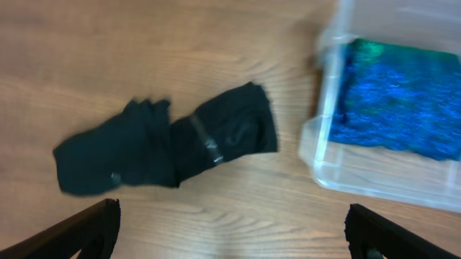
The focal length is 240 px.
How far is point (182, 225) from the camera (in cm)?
42.5
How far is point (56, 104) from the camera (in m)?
0.430
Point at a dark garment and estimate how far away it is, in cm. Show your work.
Pixel: (138, 151)
Endpoints: (55, 159), (273, 125)
Span in the image = √((273 − 55)² + (159 − 125)²) = 221 px
True span ≈ 36.1 cm
Depth = focal length × true span ÷ span in the image = 240 × 36.1 ÷ 221 = 39.2 cm
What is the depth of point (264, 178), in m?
0.426
